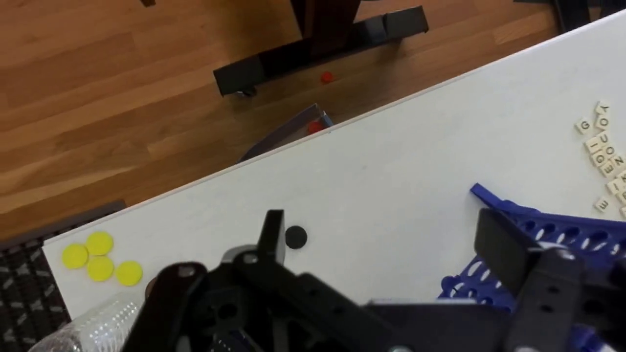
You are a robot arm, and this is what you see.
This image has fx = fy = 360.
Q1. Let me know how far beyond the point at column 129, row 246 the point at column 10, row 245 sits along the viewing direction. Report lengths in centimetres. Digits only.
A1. 60.8

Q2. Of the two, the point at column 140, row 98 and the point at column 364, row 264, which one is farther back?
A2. point at column 140, row 98

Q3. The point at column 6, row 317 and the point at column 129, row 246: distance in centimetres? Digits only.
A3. 97.8

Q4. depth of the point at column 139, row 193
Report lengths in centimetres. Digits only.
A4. 111.3

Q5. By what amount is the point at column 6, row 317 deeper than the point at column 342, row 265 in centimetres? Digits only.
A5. 59.3

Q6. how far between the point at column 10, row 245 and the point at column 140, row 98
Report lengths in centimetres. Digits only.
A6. 59.2

